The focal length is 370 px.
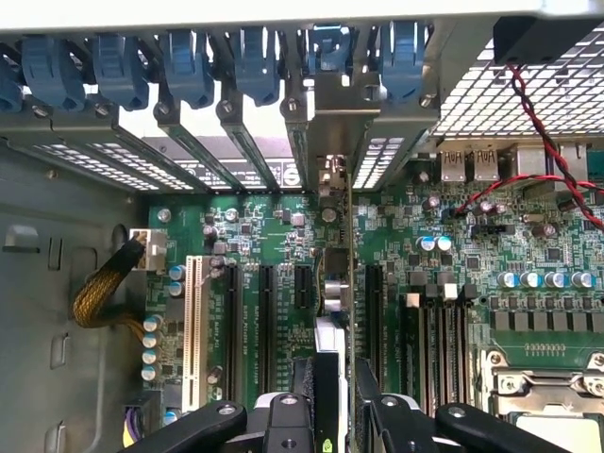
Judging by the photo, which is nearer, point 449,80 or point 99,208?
point 449,80

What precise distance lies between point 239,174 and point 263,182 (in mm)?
17

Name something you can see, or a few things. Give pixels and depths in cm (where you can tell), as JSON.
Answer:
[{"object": "gpu", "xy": [351, 274]}, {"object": "green motherboard", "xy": [274, 226], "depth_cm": 22.4}, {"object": "CPU socket", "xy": [557, 395], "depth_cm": 20.0}]

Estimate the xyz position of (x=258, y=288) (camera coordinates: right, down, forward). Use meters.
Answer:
(-0.026, 0.034, 0.221)

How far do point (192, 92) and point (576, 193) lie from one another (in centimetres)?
11.9

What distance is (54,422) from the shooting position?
0.158 meters

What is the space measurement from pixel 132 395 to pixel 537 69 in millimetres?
253

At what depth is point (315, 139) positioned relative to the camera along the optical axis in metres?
0.134

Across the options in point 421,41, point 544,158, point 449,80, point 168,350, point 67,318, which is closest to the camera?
point 421,41

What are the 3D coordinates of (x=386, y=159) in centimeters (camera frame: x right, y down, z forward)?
(3.6, -3.0, 15.5)

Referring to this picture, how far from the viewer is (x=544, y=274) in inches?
8.30

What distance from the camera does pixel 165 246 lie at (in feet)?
0.729

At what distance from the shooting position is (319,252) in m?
0.221

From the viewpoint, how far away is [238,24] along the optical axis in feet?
0.255

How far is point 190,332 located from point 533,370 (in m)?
0.193

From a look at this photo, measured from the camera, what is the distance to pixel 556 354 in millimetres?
206

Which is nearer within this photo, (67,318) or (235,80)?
(235,80)

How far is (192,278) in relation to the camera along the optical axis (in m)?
0.210
